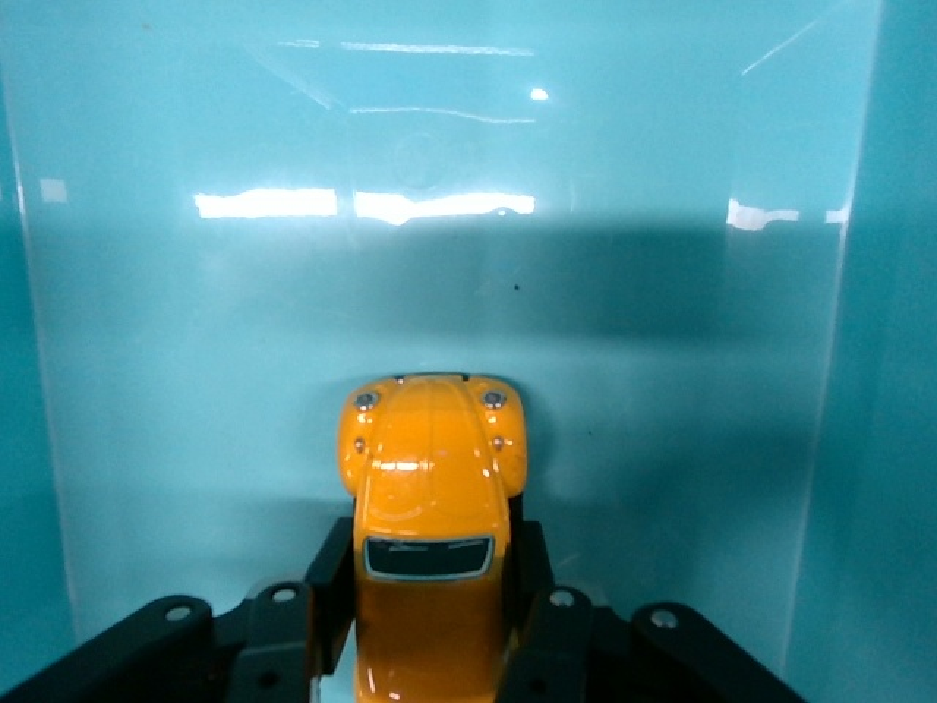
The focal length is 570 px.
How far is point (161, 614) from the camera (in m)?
0.107
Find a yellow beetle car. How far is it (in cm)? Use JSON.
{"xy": [431, 443], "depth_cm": 13.4}
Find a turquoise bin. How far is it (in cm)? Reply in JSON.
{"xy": [641, 211], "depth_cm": 14.7}
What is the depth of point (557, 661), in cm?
9.1
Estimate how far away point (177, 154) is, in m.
0.153
